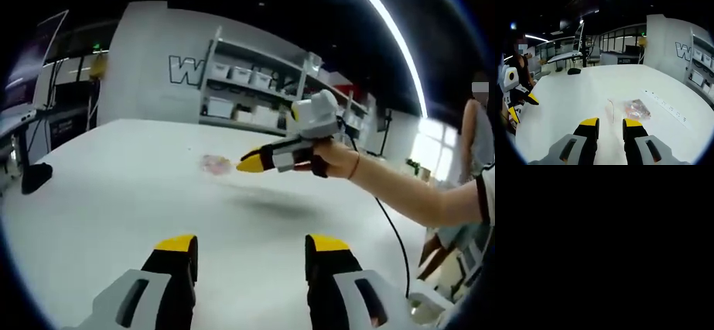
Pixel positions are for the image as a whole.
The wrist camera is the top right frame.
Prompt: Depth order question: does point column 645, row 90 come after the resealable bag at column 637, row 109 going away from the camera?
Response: Yes.

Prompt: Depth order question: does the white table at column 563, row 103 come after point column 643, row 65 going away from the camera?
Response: No.

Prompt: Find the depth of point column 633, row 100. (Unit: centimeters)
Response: Roughly 25.1 centimeters.

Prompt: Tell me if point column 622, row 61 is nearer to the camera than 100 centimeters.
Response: No.

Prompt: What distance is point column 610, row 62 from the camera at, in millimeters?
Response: Roughly 2371 millimeters.

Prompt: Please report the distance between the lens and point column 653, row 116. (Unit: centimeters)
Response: Roughly 18.1 centimeters.

